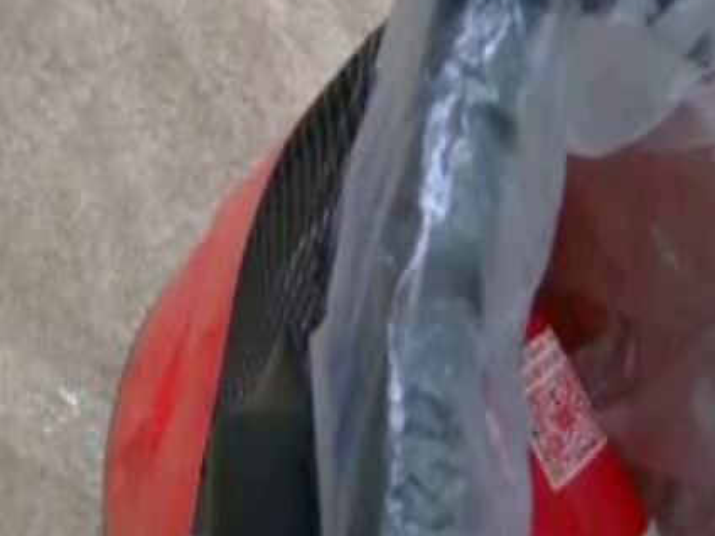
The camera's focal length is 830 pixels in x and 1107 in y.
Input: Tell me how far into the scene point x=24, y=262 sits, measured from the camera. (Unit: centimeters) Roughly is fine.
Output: 44 centimeters
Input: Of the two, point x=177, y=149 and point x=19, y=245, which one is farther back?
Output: Point x=177, y=149
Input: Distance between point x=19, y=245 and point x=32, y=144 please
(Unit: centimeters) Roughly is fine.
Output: 5 centimeters
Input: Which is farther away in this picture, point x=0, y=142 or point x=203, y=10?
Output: Point x=203, y=10
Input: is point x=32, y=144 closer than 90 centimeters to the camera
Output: Yes
